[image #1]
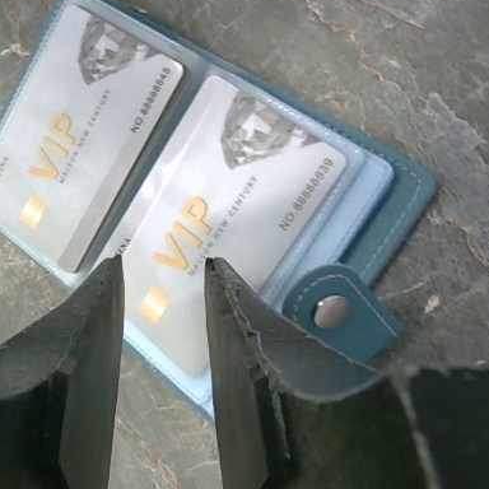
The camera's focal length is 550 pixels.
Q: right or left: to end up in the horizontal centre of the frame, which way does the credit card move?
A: right
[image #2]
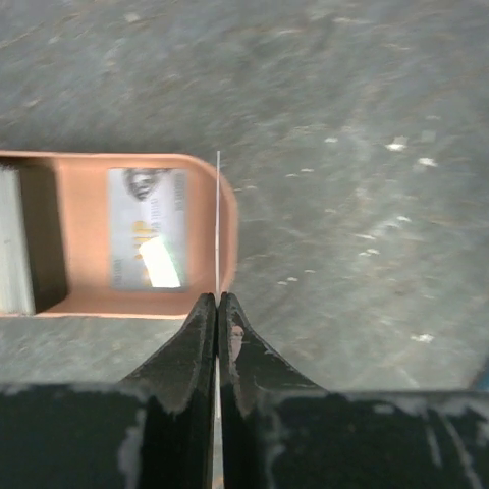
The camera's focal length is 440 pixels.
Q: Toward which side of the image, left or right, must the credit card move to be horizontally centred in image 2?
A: right
